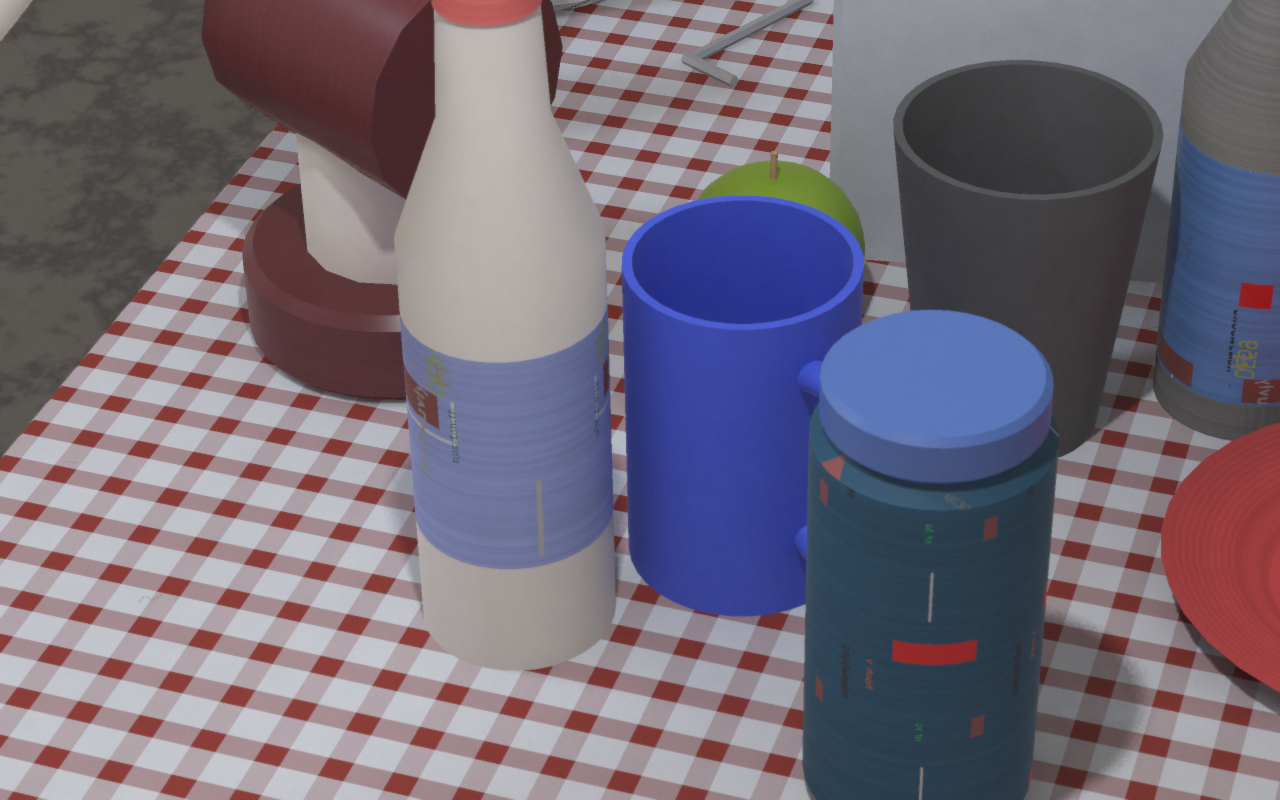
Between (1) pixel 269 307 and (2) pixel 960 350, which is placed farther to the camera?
(1) pixel 269 307

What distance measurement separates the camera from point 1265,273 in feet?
3.136

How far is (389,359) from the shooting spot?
3.308 ft

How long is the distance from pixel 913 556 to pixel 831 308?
0.116m

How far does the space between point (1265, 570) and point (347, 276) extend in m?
0.321

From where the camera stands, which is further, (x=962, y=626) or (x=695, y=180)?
(x=695, y=180)

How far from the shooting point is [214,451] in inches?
39.43

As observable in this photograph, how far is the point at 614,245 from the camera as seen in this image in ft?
3.601

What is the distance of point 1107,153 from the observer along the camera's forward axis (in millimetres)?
976

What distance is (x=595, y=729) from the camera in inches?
34.99

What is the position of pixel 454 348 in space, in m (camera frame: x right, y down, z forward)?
(-0.052, -0.014, 0.843)

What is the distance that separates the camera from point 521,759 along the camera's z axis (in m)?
0.879

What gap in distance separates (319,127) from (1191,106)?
0.915 feet

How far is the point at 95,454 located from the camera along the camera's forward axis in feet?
3.285

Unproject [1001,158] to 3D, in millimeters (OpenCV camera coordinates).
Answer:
(120, -80, 994)

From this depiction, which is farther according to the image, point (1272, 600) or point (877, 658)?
point (1272, 600)

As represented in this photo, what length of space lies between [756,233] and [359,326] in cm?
15.3
